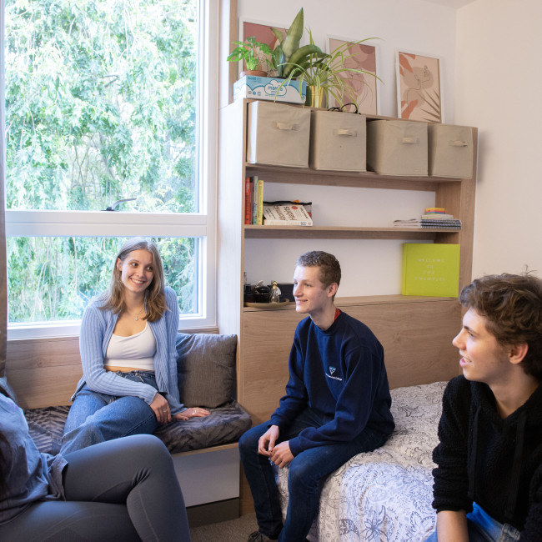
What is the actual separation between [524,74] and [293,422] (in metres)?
2.17

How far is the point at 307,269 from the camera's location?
7.11ft

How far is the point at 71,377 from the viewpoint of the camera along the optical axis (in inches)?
98.7

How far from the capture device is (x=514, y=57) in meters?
2.99

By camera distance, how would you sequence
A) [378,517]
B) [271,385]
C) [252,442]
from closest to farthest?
[378,517] < [252,442] < [271,385]

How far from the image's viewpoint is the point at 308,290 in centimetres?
215

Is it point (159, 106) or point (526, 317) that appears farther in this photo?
point (159, 106)

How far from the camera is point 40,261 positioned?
2.53 meters

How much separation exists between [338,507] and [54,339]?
1400 mm

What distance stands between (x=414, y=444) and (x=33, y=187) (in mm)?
1962

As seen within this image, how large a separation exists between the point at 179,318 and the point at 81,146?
0.93 meters

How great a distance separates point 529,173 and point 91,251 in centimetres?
227

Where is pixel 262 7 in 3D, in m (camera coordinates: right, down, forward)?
(-0.04, -1.34, 2.83)

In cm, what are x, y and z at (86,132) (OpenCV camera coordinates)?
(-86, -64, 259)

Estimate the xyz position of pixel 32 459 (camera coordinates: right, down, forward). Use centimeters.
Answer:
(-66, 53, 156)

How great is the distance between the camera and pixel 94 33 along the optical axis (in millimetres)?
2570

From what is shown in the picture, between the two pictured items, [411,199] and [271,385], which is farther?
[411,199]

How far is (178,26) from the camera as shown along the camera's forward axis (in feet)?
9.04

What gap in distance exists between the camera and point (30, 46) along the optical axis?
2.46m

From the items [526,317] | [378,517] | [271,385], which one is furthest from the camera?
[271,385]

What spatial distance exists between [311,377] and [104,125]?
151 cm

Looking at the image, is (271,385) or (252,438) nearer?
(252,438)

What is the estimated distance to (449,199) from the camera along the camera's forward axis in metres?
3.29
